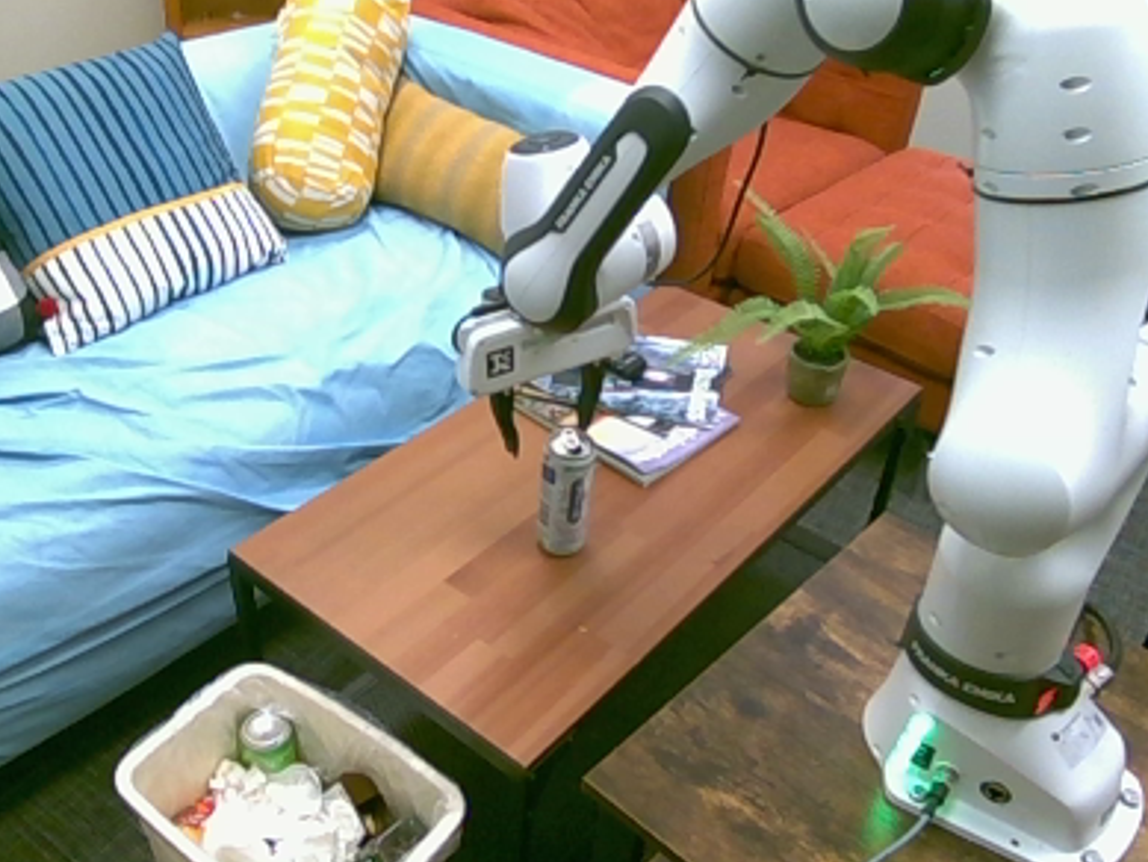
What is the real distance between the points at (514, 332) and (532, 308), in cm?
16.3
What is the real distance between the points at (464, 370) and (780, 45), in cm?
47.2
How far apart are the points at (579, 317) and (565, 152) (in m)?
0.167
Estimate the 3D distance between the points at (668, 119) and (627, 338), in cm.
39.4
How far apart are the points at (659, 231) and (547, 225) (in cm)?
13.1
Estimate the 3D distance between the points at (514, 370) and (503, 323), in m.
0.055
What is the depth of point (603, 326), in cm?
121.7
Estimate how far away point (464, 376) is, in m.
1.184
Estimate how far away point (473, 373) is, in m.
1.176
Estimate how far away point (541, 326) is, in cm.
101.7
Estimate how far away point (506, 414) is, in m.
1.233
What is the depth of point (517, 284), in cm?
100.8
